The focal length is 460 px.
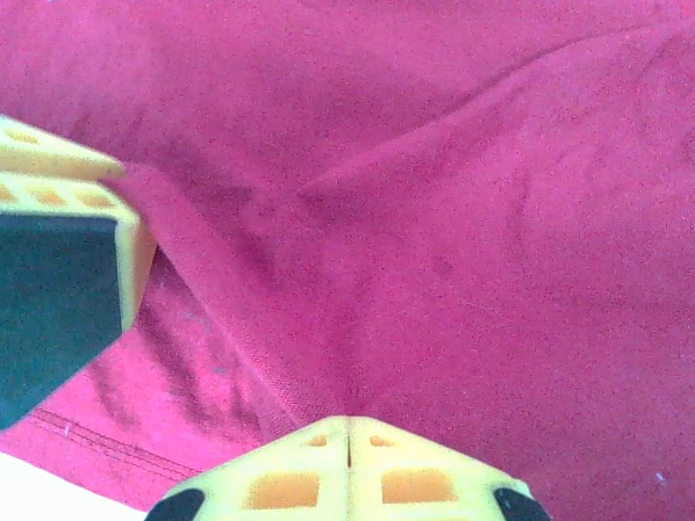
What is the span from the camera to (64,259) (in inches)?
3.93

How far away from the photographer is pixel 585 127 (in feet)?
0.669

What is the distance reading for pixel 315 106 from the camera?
0.232m

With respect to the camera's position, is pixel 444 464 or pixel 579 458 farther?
pixel 579 458

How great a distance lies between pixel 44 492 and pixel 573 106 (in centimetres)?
30.0

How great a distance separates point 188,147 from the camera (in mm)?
240

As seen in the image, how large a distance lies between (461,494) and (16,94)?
1.080ft

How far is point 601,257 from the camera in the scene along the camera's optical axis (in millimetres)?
189

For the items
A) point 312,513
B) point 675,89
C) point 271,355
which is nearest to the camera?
point 312,513

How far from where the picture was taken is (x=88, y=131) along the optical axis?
0.256 m

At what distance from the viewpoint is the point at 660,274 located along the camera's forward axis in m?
0.183

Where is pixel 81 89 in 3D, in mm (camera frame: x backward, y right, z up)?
(-264, -155, 99)

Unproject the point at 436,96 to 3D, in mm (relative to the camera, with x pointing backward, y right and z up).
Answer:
(-221, 43, 79)

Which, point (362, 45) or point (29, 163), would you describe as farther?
point (362, 45)

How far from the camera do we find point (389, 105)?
22.4 centimetres

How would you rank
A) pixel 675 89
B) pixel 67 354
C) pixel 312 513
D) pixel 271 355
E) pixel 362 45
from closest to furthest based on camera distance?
pixel 312 513 < pixel 67 354 < pixel 271 355 < pixel 675 89 < pixel 362 45

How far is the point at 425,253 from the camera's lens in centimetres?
20.2

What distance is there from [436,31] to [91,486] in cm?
27.2

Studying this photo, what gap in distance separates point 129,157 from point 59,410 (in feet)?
0.436

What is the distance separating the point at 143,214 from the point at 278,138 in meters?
0.109

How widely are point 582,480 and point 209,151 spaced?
8.77 inches

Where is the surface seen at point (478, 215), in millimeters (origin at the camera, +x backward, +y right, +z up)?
(-202, 58, 20)

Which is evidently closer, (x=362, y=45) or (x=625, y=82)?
(x=625, y=82)
